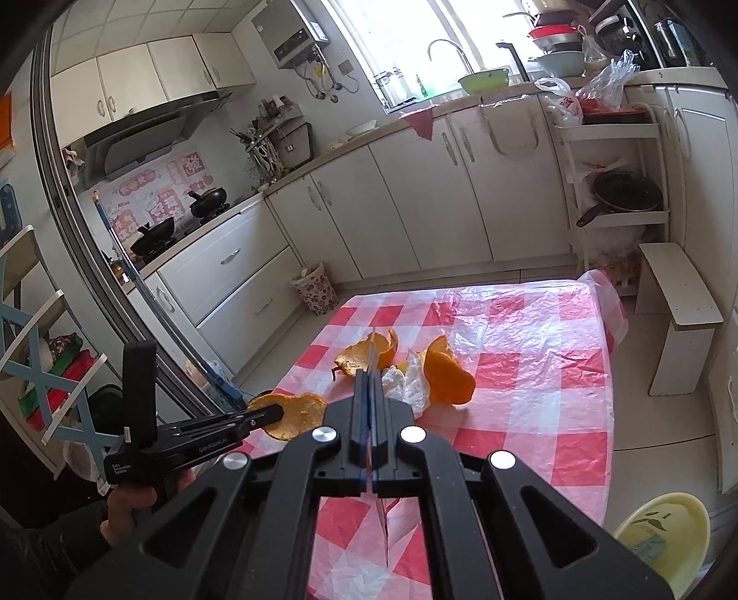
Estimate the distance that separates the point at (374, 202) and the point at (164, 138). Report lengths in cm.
147.7

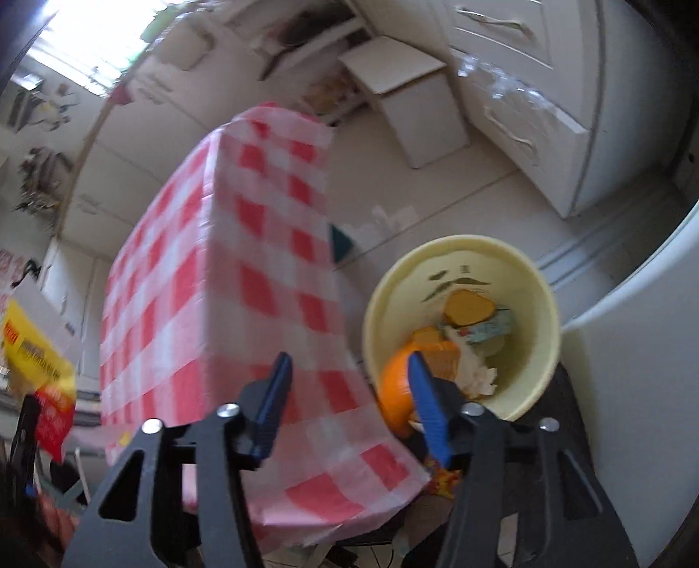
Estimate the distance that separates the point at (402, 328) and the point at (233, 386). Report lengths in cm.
24.4

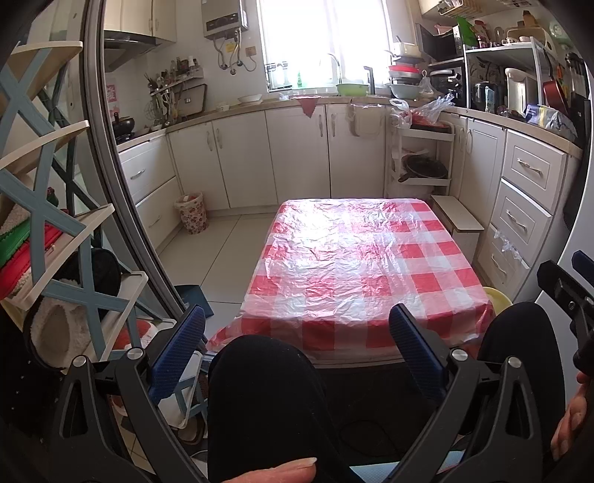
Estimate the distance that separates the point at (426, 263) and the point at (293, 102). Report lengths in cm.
117.7

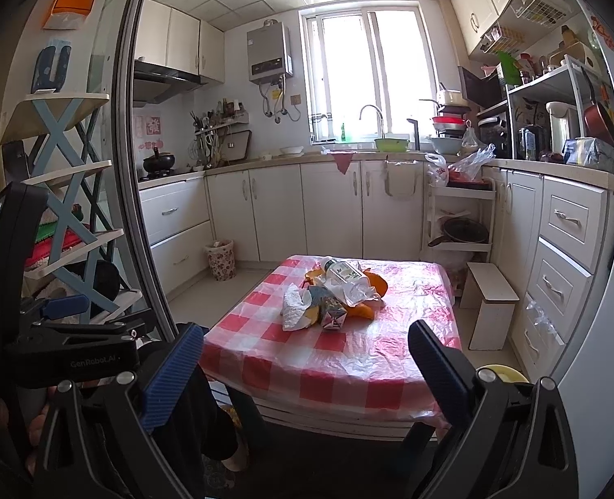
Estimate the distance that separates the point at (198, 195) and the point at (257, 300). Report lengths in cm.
133.8

